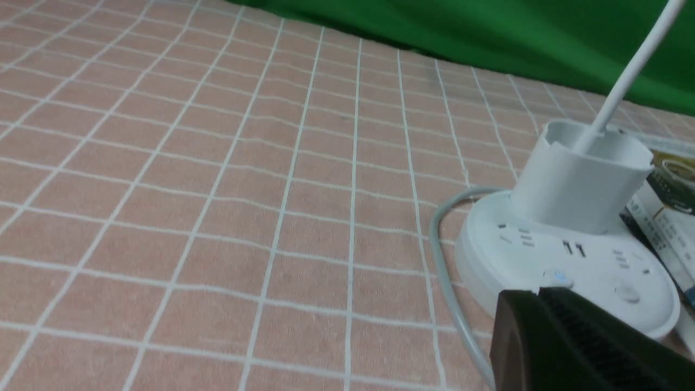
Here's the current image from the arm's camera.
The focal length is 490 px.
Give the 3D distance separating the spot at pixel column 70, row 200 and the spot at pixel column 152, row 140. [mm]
87 millimeters
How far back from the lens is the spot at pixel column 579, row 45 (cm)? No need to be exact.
62 centimeters
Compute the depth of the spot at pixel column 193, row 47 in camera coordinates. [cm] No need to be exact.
54 centimeters
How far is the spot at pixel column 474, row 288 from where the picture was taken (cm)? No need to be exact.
31 centimeters
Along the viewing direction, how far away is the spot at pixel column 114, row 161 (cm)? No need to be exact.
35 centimeters
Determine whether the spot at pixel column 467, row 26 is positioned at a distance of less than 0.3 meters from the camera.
no
